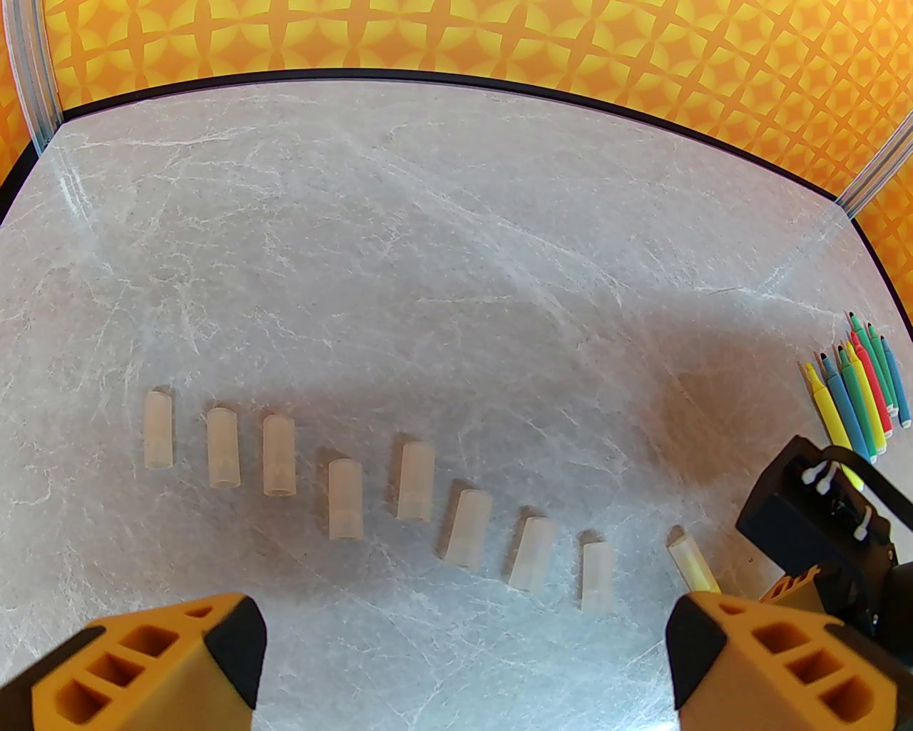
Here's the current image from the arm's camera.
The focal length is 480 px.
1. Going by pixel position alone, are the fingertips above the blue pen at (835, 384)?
no
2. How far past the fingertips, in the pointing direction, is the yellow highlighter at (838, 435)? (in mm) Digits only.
170
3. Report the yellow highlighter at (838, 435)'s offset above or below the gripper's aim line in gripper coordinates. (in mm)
90 down
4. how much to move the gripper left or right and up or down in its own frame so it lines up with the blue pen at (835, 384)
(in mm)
356 right, then 64 down
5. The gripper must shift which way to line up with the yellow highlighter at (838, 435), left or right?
right
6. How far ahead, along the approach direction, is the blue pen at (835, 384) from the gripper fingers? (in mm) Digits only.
211
